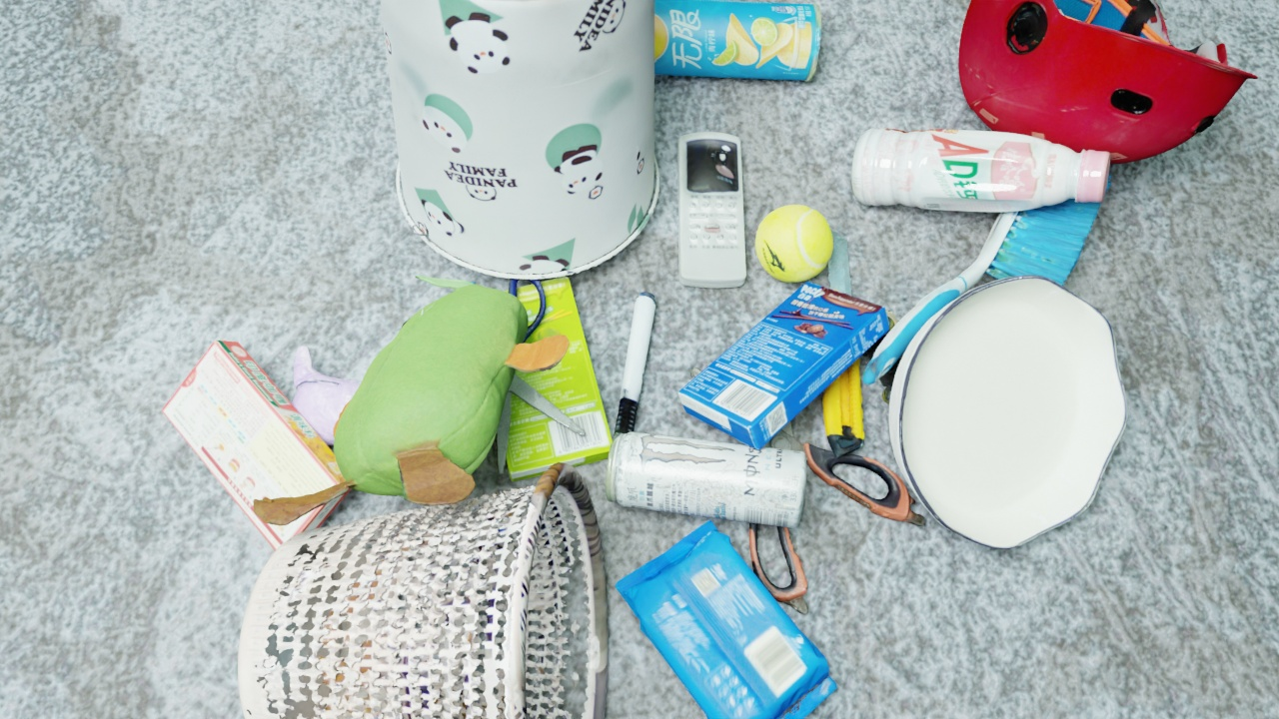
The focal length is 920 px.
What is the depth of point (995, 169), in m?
0.732
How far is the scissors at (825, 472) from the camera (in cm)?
73.3
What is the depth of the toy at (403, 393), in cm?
62.7
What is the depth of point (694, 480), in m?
0.666
